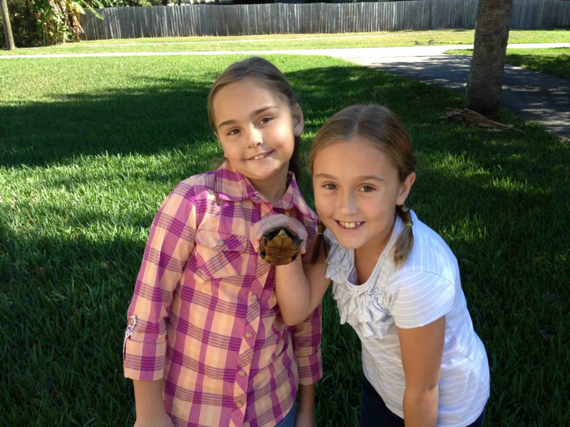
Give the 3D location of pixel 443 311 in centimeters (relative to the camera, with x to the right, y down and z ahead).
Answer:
(41, 25, 134)

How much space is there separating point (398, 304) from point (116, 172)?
408 centimetres

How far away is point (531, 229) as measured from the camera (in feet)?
11.5

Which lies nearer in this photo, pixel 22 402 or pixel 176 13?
pixel 22 402

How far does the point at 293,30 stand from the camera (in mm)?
30047

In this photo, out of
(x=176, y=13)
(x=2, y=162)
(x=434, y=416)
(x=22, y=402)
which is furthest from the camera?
(x=176, y=13)

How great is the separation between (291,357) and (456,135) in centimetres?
485

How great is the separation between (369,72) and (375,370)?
10.1 meters

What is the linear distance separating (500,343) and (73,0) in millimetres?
26101

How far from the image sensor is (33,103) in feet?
29.3

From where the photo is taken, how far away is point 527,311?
8.94ft

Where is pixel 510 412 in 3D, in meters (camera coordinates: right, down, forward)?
(0.92, 0.81, 2.14)

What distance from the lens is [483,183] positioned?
445 centimetres

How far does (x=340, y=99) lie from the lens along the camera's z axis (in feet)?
26.4

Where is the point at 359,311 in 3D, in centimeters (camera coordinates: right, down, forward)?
(21, 28, 149)

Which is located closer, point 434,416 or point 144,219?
point 434,416

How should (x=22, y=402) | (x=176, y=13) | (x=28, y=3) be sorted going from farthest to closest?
(x=176, y=13) → (x=28, y=3) → (x=22, y=402)

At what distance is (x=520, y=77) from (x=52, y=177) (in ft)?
28.3

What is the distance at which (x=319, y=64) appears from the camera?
42.7 feet

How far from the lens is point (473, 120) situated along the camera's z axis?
6.48 m

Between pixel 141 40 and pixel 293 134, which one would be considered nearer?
pixel 293 134

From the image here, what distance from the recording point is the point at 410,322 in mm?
1341

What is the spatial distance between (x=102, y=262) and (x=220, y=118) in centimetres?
198
